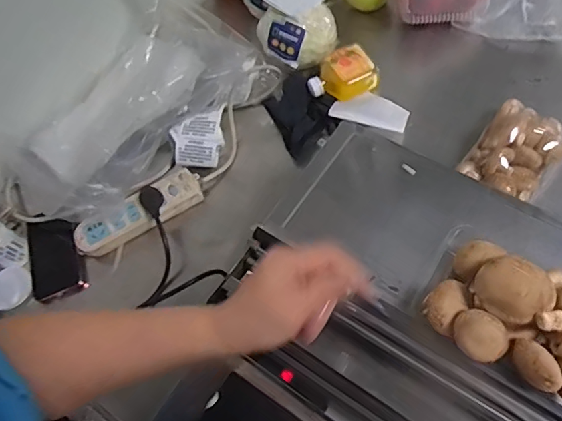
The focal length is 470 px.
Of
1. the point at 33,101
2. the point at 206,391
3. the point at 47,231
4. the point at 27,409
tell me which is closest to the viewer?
the point at 27,409

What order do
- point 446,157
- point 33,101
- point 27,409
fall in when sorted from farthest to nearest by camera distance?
point 33,101 > point 446,157 > point 27,409

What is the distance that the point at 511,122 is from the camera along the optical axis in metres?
0.635

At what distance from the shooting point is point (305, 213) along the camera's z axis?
1.698ft

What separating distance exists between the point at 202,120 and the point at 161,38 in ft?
0.631

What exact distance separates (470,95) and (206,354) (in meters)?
0.718

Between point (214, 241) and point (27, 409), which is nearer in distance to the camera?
point (27, 409)

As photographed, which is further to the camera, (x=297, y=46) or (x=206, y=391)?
(x=297, y=46)

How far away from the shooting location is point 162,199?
28.36 inches

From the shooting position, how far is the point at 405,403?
40.7 cm

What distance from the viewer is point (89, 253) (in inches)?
28.38

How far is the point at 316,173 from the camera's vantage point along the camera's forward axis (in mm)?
535

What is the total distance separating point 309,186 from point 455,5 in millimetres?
475

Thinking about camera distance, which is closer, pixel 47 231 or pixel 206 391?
pixel 206 391

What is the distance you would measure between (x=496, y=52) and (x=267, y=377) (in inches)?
26.07

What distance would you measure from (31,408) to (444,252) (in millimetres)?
357

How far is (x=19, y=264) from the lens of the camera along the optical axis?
75.0cm

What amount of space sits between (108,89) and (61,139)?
11.4cm

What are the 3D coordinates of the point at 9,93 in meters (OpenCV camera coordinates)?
(-0.471, -0.206, 0.882)

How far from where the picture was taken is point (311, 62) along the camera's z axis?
2.604ft

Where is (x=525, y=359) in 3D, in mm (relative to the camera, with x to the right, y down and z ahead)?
(195, 119, 361)

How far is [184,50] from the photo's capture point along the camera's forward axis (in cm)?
80.0

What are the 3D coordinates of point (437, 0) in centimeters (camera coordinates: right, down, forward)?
(26.2, -35.2, 77.4)
